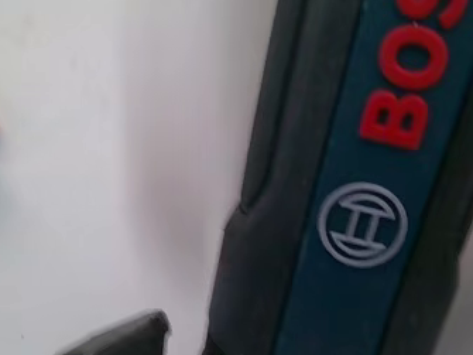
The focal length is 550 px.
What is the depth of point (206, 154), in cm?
10.3
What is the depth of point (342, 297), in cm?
7.6
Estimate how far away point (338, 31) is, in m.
0.064
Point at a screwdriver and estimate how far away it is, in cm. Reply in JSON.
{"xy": [384, 207], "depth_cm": 7.0}
